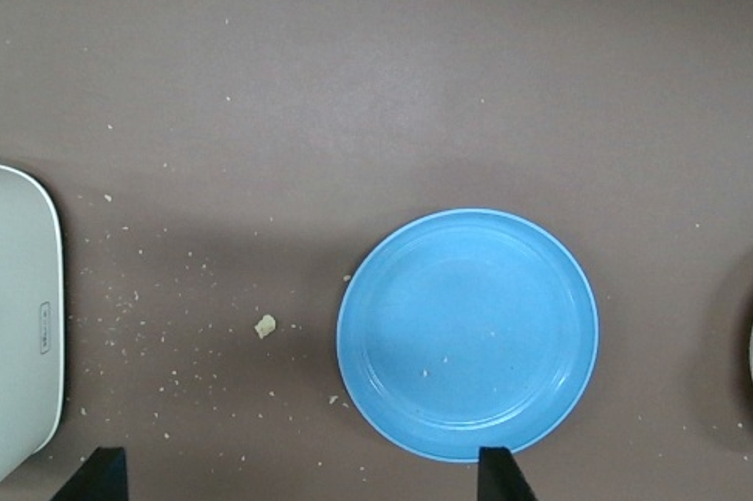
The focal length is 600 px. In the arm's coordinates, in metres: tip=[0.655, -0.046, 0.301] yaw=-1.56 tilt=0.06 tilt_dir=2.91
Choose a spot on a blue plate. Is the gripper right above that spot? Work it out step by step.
Blue plate: pixel (469, 319)
Where the gripper would land: (334, 257)
Gap right in the picture ≈ 0.104 m
Gap up in the picture ≈ -0.049 m
Picture right, in the arm's axes = (cos(yaw), sin(yaw)) = (cos(-1.56), sin(-1.56)) = (0.011, -1.000)
Picture up, in the arm's axes = (-sin(yaw), cos(yaw)) = (1.000, 0.011)
Move = gap right * picture right + gap up * picture up = 0.104 * (0.011, -1.000) + (-0.049) * (1.000, 0.011) = (-0.048, -0.105) m
New position = tip + move = (0.655, -0.046) + (-0.048, -0.105) = (0.607, -0.151) m
Distance to move = sqrt((-0.048)^2 + (-0.105)^2) = 0.115 m
Lined up (within 0.02 m)? 0.115 >= 0.02, so no
